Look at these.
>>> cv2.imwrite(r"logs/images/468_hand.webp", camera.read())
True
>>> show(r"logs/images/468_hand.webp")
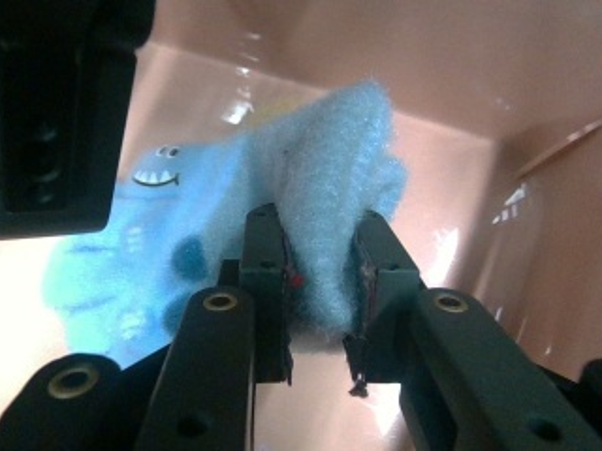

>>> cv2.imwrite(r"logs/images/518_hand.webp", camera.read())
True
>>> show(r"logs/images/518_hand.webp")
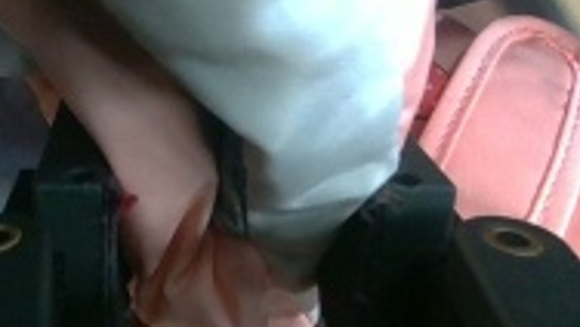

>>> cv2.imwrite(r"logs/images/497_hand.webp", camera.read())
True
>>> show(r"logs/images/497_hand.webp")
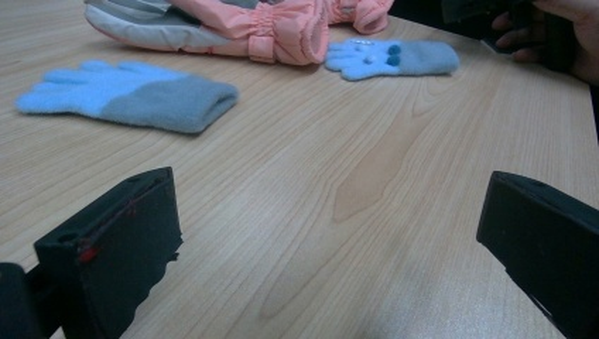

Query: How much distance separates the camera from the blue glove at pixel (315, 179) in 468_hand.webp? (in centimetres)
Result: approximately 9.6cm
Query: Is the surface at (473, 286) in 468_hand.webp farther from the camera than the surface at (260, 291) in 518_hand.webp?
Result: yes
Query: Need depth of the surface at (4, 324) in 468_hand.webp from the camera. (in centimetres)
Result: approximately 16.0cm
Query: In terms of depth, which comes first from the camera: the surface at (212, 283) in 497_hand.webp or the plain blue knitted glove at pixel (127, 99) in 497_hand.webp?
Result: the surface at (212, 283) in 497_hand.webp
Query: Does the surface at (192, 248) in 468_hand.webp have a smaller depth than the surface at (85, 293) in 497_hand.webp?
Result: no
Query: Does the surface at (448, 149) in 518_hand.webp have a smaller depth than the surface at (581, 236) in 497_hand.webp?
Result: no
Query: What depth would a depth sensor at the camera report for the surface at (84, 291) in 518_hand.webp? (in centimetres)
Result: approximately 7.8cm
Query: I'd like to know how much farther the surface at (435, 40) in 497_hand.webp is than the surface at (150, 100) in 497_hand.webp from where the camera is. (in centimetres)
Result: approximately 17.8cm
